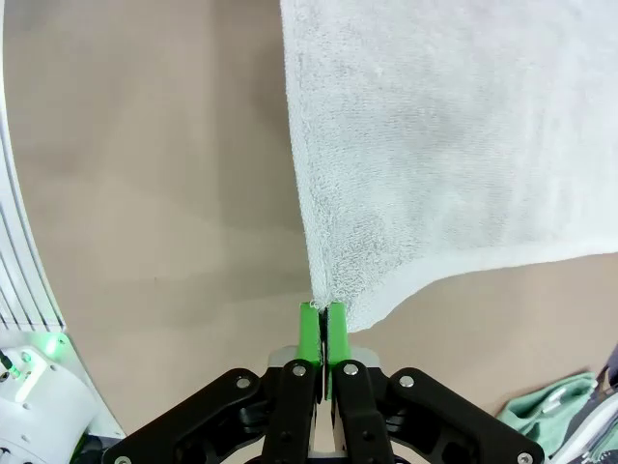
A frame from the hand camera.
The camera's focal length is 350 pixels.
- At what distance from the camera does the spot at pixel column 384, row 63 appear?
- 15.7 centimetres
- Estimate the camera's range to the spot at pixel column 473, row 279.
- 22.6 centimetres
- Compare the spot at pixel column 431, row 308 with the spot at pixel column 186, row 159: which one is closer to the camera?
- the spot at pixel column 186, row 159
